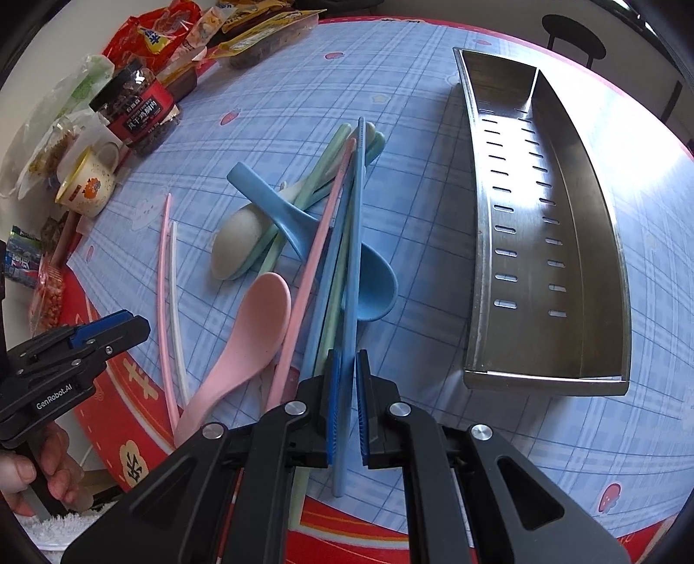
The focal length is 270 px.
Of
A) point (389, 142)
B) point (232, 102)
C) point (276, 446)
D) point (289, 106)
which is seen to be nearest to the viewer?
point (276, 446)

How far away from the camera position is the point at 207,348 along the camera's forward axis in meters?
0.162

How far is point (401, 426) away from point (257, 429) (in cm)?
4.3

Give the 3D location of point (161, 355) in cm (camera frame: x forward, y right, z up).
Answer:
(16.5, -14.2, -5.2)

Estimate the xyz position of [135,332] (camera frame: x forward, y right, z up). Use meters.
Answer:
(0.139, -0.144, -0.030)

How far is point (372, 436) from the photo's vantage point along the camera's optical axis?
0.070 m

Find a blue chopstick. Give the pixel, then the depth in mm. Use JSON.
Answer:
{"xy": [355, 242], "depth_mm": 126}

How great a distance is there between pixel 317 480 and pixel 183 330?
0.139 metres

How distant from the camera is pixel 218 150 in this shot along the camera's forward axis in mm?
227

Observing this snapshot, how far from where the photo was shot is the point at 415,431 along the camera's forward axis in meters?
0.066

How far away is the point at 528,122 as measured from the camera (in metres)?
0.164

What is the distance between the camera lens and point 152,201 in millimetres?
232

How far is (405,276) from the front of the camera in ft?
0.490

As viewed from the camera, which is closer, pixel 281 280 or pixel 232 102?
pixel 281 280

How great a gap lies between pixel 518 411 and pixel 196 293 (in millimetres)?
226

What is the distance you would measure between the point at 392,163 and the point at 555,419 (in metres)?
0.201

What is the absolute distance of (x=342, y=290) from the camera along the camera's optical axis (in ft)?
0.415

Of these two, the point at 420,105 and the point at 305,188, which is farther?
the point at 420,105

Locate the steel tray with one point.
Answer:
(607, 242)
